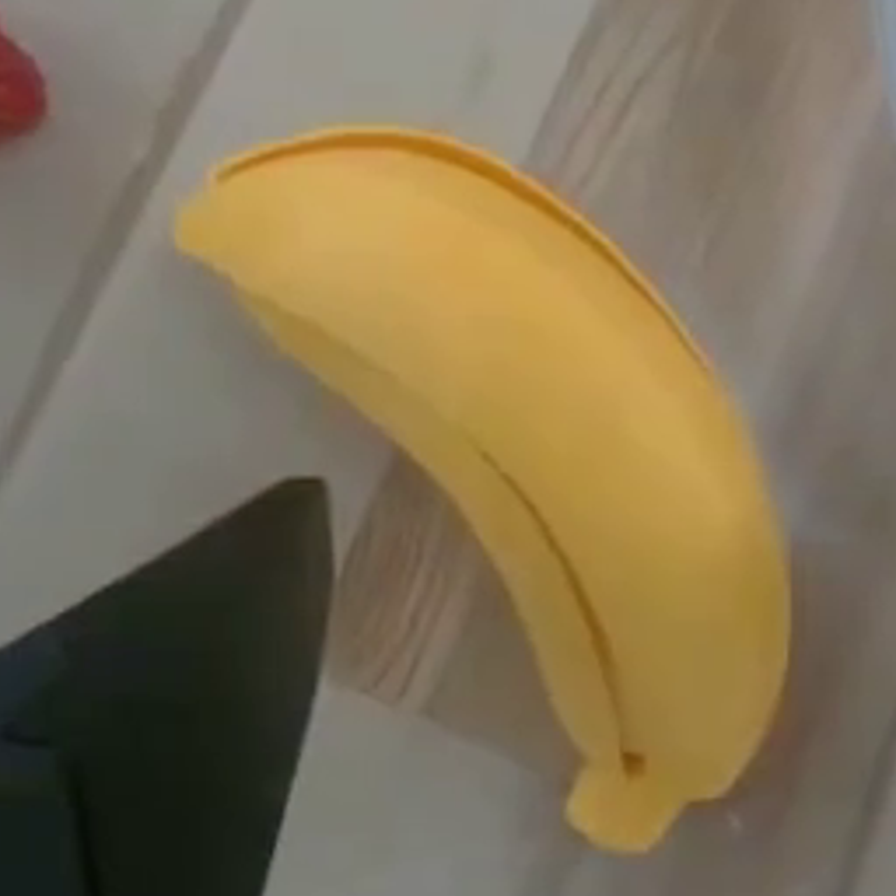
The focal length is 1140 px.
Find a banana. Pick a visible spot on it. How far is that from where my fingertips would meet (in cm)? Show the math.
Where the fingertips would meet: pixel (622, 526), depth: about 10.9 cm
Banana: pixel (505, 460), depth: about 12.3 cm
Ahead = object depth - fingertip depth = 12.3 - 10.9 = 1.4 cm
Right of the fingertips: about -1.1 cm
Down from the fingertips: about -0.5 cm
Total distance = sqrt(ahead^2 + right^2 + down^2) = sqrt(1.4^2 + (-1.1)^2 + (-0.5)^2) = 1.8 cm
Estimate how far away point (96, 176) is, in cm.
15.0
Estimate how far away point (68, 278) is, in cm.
14.8
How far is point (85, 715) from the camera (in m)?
0.061
